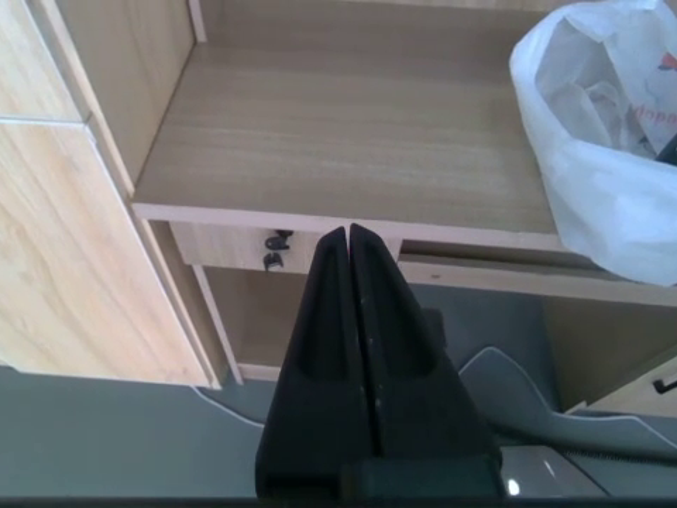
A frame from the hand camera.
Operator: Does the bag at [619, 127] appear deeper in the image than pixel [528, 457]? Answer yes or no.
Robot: no
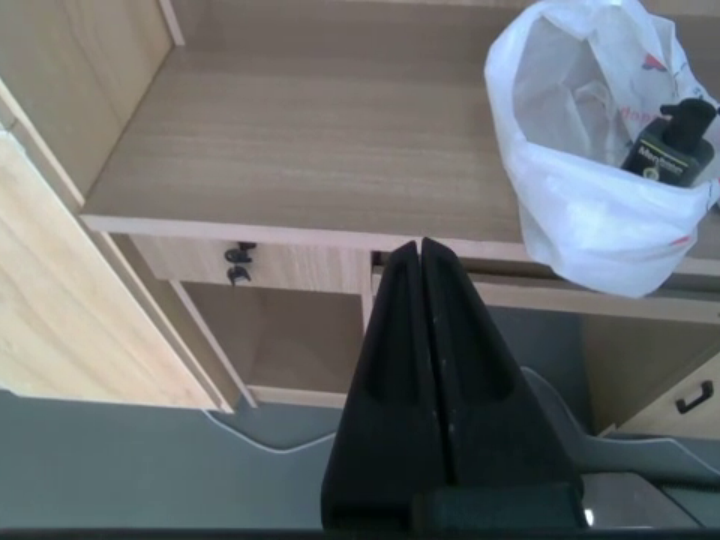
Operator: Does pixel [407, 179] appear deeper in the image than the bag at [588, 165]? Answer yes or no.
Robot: yes
